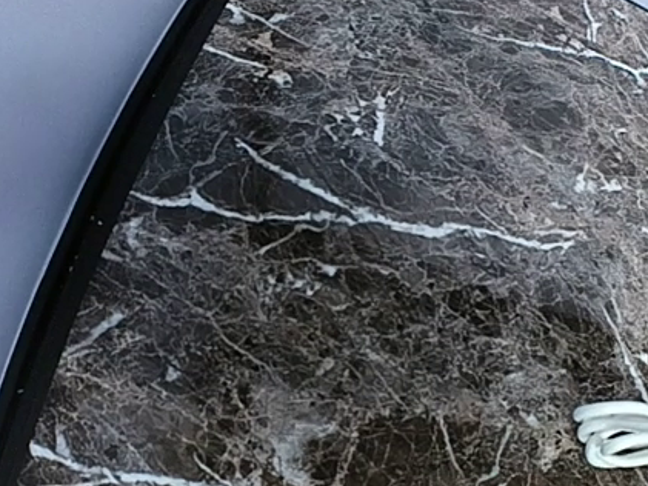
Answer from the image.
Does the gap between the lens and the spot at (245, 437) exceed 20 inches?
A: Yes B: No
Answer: B: No
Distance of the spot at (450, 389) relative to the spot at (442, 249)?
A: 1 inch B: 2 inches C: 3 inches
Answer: C: 3 inches
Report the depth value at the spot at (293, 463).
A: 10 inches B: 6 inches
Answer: A: 10 inches
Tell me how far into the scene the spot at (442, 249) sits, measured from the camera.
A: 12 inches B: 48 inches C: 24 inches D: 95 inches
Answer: A: 12 inches
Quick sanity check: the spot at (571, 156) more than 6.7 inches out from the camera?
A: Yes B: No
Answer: A: Yes
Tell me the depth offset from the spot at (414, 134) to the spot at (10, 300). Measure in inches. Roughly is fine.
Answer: -2 inches
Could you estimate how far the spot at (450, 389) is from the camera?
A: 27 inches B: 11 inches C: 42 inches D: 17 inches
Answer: B: 11 inches
